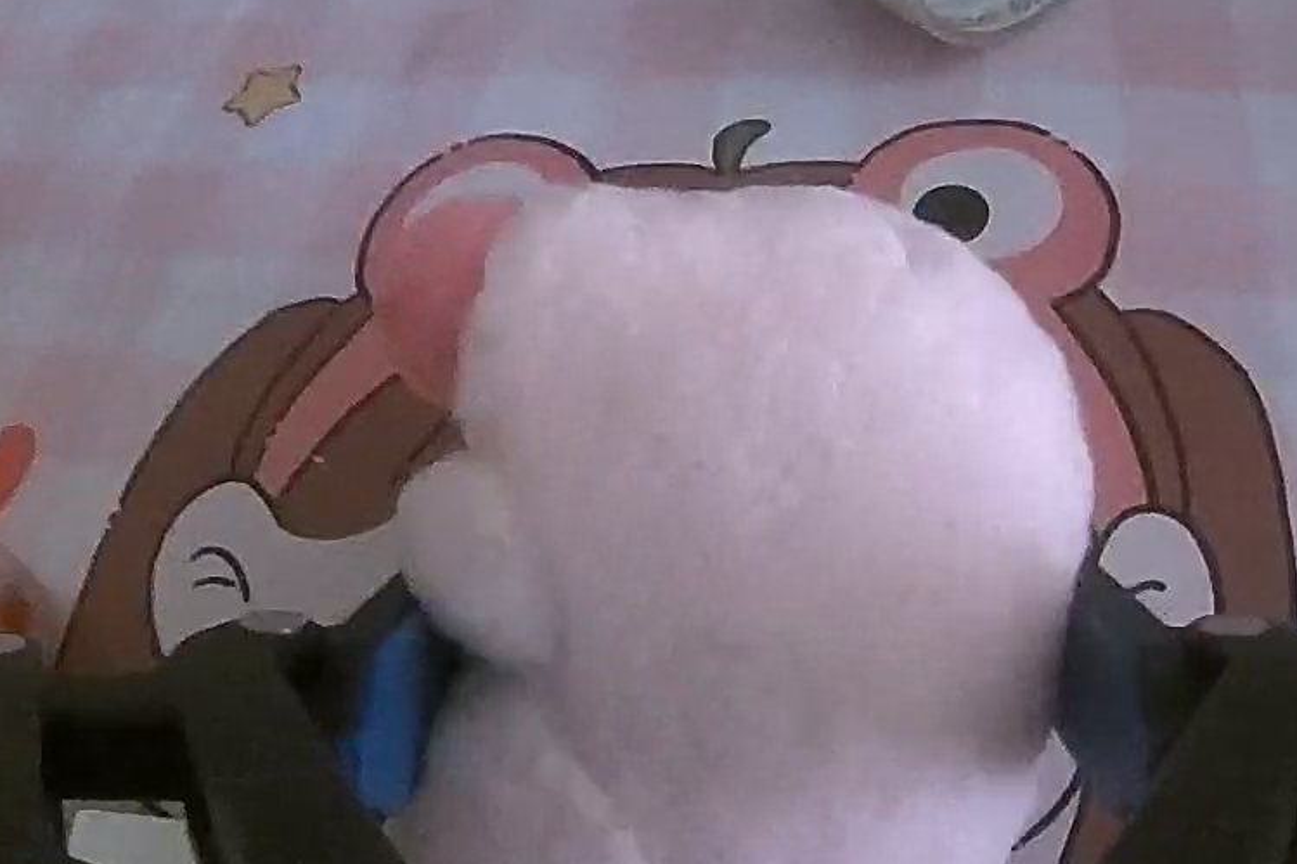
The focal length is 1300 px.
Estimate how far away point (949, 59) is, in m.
0.260
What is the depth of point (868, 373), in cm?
11.0
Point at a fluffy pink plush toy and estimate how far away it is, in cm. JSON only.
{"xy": [747, 539], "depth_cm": 10.6}
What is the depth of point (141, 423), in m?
0.225
